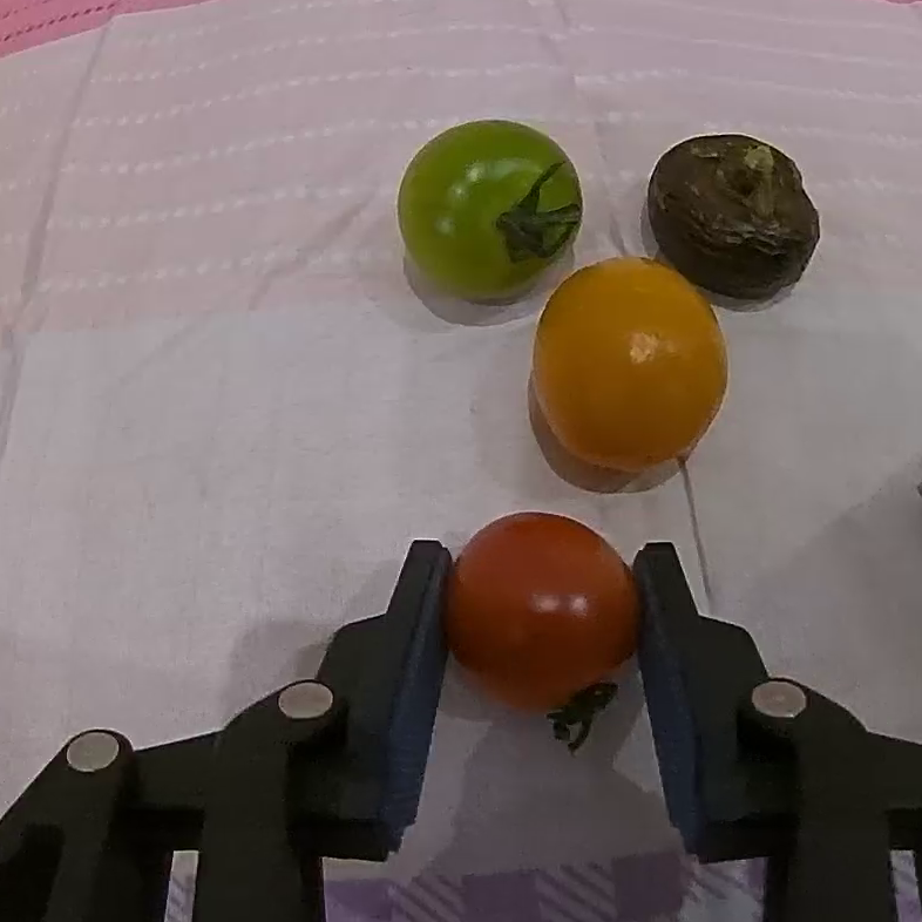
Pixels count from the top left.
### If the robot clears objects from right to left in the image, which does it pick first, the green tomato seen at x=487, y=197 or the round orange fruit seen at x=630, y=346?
the round orange fruit

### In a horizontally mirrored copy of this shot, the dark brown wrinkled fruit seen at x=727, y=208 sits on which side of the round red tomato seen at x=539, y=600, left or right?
left

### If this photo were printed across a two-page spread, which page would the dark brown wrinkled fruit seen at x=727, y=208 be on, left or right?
right

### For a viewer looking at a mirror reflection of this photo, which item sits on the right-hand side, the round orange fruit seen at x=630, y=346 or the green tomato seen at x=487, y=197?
the green tomato

